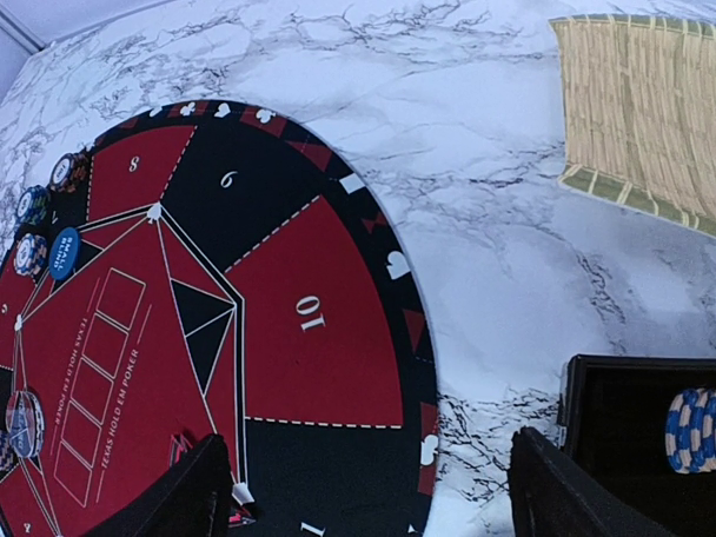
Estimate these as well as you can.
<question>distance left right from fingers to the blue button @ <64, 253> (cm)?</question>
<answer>Left: 26.5 centimetres</answer>
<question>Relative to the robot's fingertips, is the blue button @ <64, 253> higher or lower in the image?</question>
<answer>Higher</answer>
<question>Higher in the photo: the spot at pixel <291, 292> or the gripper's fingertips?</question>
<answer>The spot at pixel <291, 292></answer>
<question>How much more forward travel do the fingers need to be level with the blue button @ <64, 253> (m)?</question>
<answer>0.199 metres</answer>
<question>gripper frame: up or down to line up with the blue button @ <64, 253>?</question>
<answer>Down</answer>
